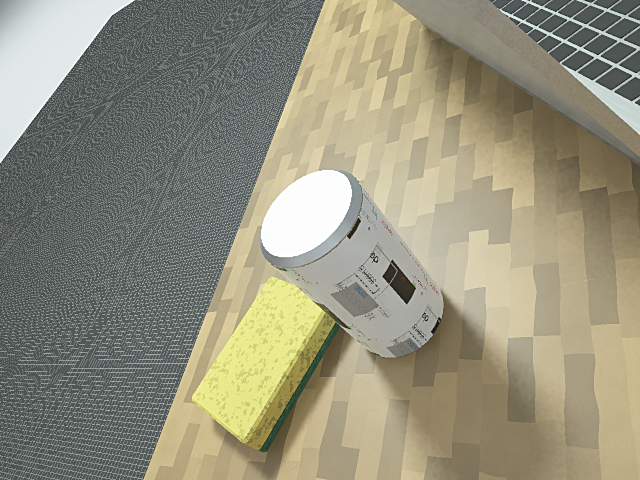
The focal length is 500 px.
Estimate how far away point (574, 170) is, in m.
0.34
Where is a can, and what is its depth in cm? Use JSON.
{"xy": [352, 263], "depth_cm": 26.0}
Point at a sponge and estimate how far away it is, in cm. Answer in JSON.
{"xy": [266, 364], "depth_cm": 35.8}
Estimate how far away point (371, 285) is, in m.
0.27
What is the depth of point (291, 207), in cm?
28.1
